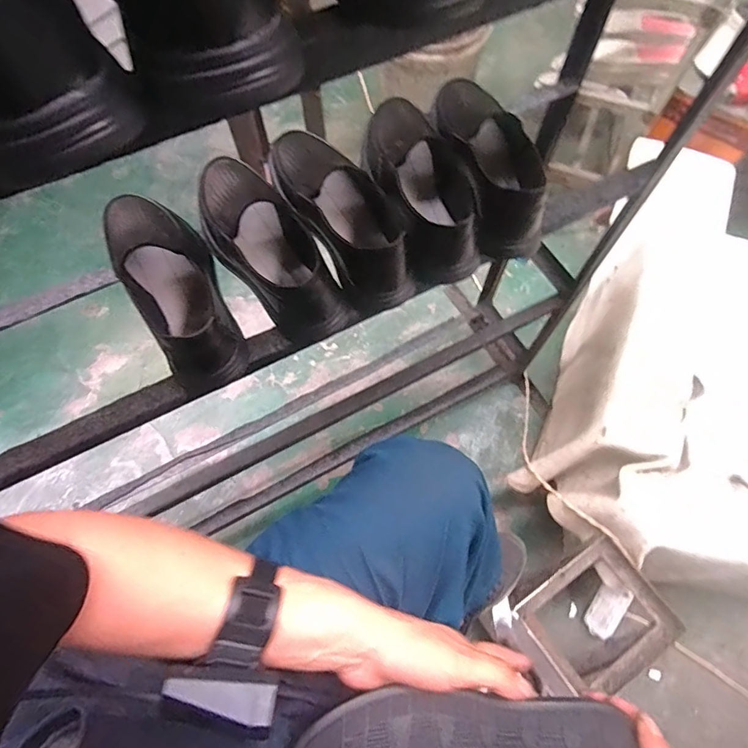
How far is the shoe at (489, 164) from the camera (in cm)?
56.9
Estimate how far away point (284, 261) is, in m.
0.499
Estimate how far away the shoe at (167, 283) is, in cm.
51.5
